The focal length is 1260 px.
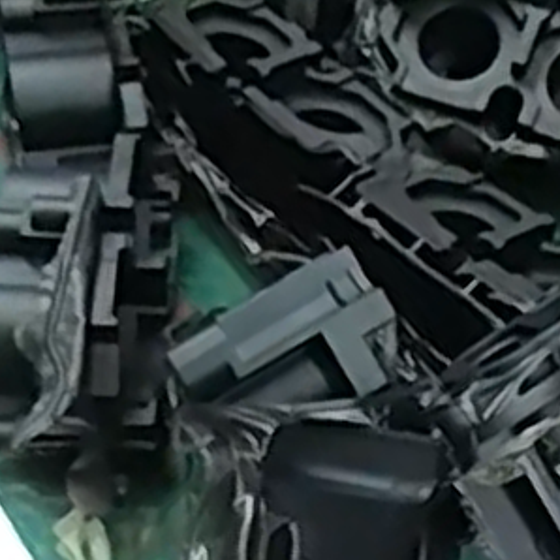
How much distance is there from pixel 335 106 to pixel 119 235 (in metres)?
0.098

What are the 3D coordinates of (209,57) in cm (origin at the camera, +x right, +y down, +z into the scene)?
(-2.2, -6.9, 40.3)

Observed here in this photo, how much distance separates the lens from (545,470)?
0.878 feet

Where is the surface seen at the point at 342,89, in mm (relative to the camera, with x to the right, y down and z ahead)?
(21, -63, 420)

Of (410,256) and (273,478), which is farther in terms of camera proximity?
(410,256)

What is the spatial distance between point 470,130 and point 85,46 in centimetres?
13.1

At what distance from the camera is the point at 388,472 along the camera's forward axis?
267mm

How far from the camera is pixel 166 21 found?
0.408 meters

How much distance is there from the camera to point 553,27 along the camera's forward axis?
0.427 metres

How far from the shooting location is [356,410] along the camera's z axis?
0.276 m

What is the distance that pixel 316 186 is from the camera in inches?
14.82

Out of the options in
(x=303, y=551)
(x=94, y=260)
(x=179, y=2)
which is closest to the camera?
(x=303, y=551)

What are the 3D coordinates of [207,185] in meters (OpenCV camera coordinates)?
(-0.024, -0.031, 0.422)

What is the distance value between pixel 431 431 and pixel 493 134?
0.183m

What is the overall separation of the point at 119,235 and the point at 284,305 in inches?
2.96

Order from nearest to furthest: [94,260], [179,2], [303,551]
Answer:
[303,551], [94,260], [179,2]

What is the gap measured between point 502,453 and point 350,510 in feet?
0.119

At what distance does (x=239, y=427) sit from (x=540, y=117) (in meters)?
0.191

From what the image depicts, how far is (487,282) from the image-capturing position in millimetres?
335

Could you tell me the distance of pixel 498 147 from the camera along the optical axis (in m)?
0.428

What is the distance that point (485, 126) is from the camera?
1.400 ft

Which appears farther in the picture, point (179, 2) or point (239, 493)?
point (179, 2)

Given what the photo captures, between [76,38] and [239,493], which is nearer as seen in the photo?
[239,493]
